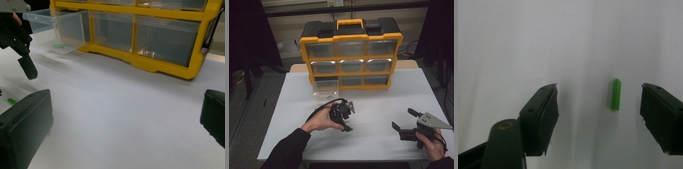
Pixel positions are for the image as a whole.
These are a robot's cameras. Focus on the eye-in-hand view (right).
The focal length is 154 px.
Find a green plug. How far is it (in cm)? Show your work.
Location: (615, 94)
Edge pixels: (614, 109), (616, 78)
Span in pixels = sqrt((616 - 614)^2 + (109 - 78)^2) = 31 px
Real span ≈ 2.5 cm
Depth = focal length * real span / span in pixels = 154 * 2.5 / 31 = 12.4 cm
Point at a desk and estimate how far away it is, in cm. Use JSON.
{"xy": [488, 42], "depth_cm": 12.3}
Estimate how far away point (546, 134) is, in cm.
7.3
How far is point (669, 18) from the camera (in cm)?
13.9
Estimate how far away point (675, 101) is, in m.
0.074
